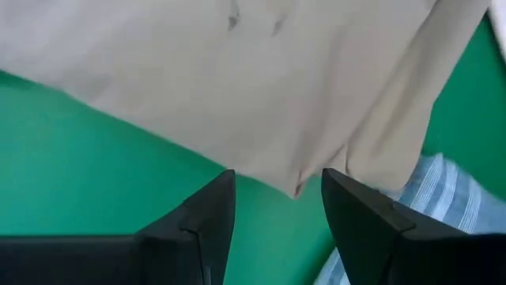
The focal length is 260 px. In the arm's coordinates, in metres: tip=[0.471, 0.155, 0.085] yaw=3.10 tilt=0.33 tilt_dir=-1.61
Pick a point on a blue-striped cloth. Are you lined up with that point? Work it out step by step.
Blue-striped cloth: pixel (443, 193)
Spot straight below the gripper: (267, 164)
Offset right in the picture ≈ 0.122 m
Offset up in the picture ≈ -0.018 m
Picture right, in the arm's axes = (cos(yaw), sin(yaw)) = (cos(3.10), sin(3.10)) = (-0.999, 0.042)
Picture up, in the arm's axes = (-sin(yaw), cos(yaw)) = (-0.042, -0.999)
Move = offset right * picture right + offset up * picture up = 0.122 * (-0.999, 0.042) + (-0.018) * (-0.042, -0.999) = (-0.121, 0.023) m
Target = tip + move = (0.471, 0.155) + (-0.121, 0.023) = (0.350, 0.178) m
Distance to move = sqrt((-0.121)^2 + 0.023^2) = 0.123 m
Lined up (within 0.02 m)? 0.123 >= 0.02, so no
